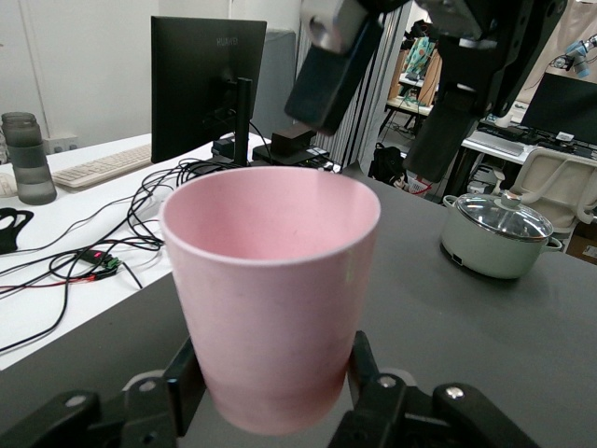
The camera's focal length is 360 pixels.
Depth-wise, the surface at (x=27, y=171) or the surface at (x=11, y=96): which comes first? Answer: the surface at (x=27, y=171)
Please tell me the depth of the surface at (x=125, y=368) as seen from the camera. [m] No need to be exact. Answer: 0.56 m
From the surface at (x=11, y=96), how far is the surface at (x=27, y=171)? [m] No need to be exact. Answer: 1.39 m
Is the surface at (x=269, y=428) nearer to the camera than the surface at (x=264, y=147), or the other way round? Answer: the surface at (x=269, y=428)
